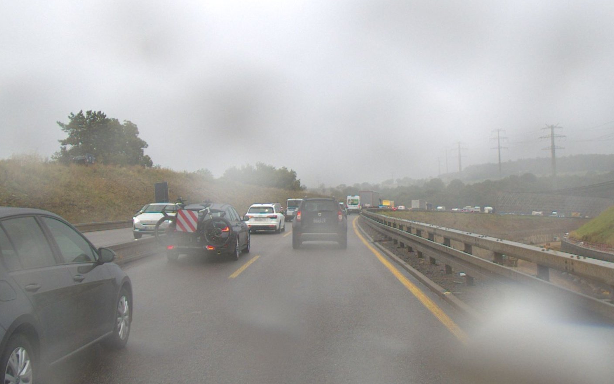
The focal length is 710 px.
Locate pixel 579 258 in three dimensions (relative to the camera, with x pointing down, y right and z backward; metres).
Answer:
(0.61, 2.64, -6.76)

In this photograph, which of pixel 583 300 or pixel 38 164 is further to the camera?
pixel 38 164

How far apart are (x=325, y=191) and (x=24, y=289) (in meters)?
17.7

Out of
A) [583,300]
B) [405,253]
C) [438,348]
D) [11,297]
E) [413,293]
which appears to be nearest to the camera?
[11,297]

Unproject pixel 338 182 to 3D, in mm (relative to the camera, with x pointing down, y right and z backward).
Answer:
(-294, 1013, -22351)

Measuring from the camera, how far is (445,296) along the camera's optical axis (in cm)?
1094

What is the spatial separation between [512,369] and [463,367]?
0.51 meters

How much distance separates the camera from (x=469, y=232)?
1197cm

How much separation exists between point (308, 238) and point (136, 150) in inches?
300

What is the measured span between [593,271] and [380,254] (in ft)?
43.8

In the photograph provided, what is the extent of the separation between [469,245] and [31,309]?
27.7 feet

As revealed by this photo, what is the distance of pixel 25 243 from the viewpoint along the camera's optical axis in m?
5.34

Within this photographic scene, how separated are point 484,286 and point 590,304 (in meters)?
5.69

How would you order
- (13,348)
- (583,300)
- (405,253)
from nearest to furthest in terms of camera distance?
(13,348)
(583,300)
(405,253)

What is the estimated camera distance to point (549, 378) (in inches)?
231

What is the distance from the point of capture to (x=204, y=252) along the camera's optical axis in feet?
56.0

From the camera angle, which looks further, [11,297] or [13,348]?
[11,297]

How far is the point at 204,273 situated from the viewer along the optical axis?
1668cm

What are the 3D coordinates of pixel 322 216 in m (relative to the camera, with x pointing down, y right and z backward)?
(0.75, 0.49, -22.24)

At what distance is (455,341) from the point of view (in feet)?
24.8

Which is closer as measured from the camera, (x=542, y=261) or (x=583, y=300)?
(x=583, y=300)

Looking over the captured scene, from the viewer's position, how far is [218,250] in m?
17.1

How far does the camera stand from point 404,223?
2076 cm
